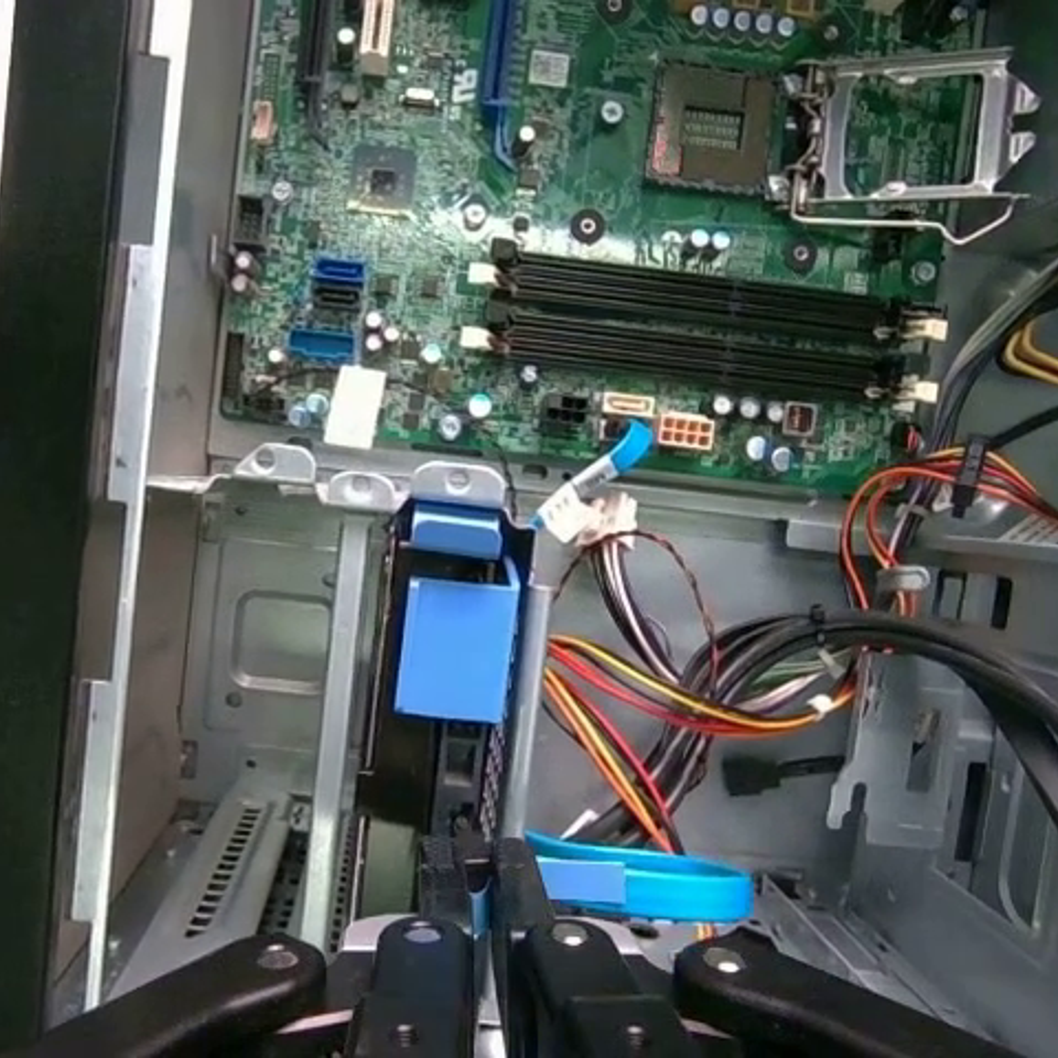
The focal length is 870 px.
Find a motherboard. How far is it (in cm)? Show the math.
Pixel: (514, 208)
Edge pixels: (239, 187), (941, 253)
Span in the image = √((941 − 239)² + (253 − 187)²) = 705 px
Real span ≈ 24.3 cm
Depth = focal length × real span / span in the image = 870 × 24.3 / 705 = 30.0 cm
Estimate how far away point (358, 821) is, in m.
0.171
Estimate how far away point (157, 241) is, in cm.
15.0
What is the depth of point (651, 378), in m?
0.297
